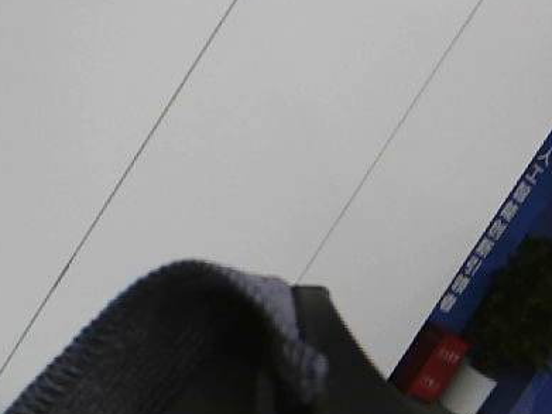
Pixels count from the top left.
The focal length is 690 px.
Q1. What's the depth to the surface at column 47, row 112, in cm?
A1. 95.9

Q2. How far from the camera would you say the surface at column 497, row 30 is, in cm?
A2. 129.4

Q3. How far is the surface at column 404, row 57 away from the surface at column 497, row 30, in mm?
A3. 220

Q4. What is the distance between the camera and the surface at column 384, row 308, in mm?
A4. 1461

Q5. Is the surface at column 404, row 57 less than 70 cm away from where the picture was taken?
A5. No.

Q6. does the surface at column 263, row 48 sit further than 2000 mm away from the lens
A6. No.

